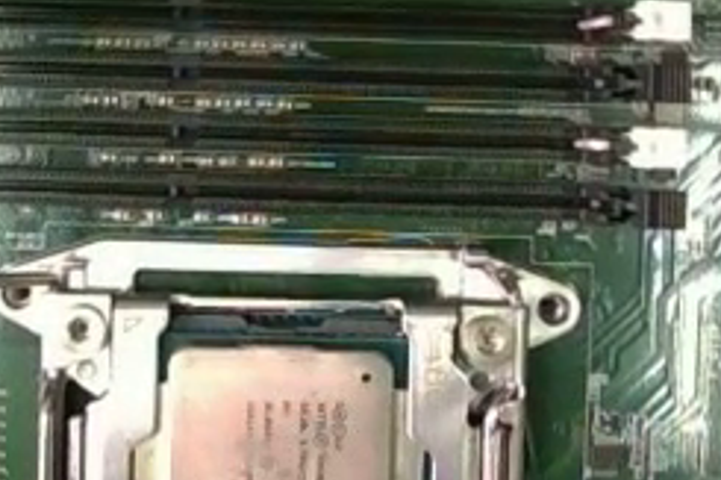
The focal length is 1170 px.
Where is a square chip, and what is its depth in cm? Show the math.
Pixel: (275, 434)
Endpoints: (166, 472), (389, 472)
Apparent size = 389 − 166 = 223 px
Real size ≈ 3.8 cm
Distance = focal length × real size / apparent size = 1170 × 3.8 / 223 = 19.9 cm
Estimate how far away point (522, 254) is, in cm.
20.5
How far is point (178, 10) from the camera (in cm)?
20.4
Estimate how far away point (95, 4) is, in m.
0.204
